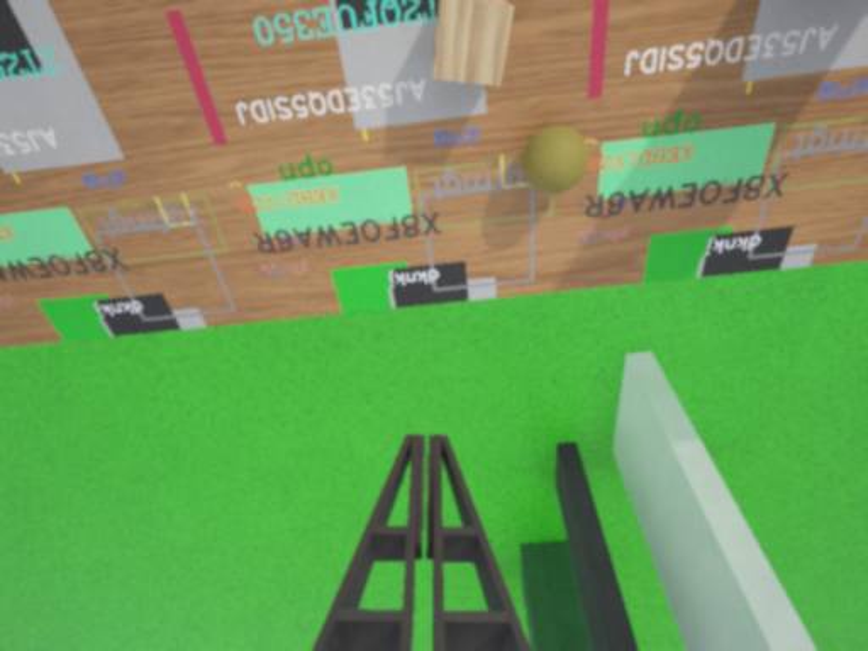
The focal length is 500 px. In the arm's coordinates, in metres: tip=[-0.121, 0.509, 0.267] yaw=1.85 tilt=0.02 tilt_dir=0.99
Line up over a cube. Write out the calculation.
Cube: pixel (472, 41)
Going straight down, the gripper lands at: (428, 129)
Error right in the picture: about 0.023 m
Error up in the picture: about 0.057 m
Picture right, in the arm's axes = (cos(yaw), sin(yaw)) = (cos(1.85), sin(1.85)) = (-0.276, 0.961)
Picture up, in the arm's axes = (-sin(yaw), cos(yaw)) = (-0.961, -0.276)
Move = error right * picture right + error up * picture up = 0.023 * (-0.276, 0.961) + 0.057 * (-0.961, -0.276) = (-0.061, 0.006) m
Target = tip + move = (-0.121, 0.509) + (-0.061, 0.006) = (-0.182, 0.515) m
Length of the move = sqrt((-0.061)^2 + 0.006^2) = 0.061 m
Lined up before moving (within 0.02 m)? 0.061 >= 0.02, so no
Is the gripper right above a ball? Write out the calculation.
Ball: pixel (555, 160)
Going straight down, the gripper lands at: (428, 129)
Error right in the picture: about 0.077 m
Error up in the picture: about -0.006 m
Picture right, in the arm's axes = (cos(yaw), sin(yaw)) = (cos(1.85), sin(1.85)) = (-0.276, 0.961)
Picture up, in the arm's axes = (-sin(yaw), cos(yaw)) = (-0.961, -0.276)
Move = error right * picture right + error up * picture up = 0.077 * (-0.276, 0.961) + (-0.006) * (-0.961, -0.276) = (-0.015, 0.076) m
Target = tip + move = (-0.121, 0.509) + (-0.015, 0.076) = (-0.136, 0.585) m
Length of the move = sqrt((-0.015)^2 + 0.076^2) = 0.077 m
Lined up (within 0.02 m)? 0.077 >= 0.02, so no
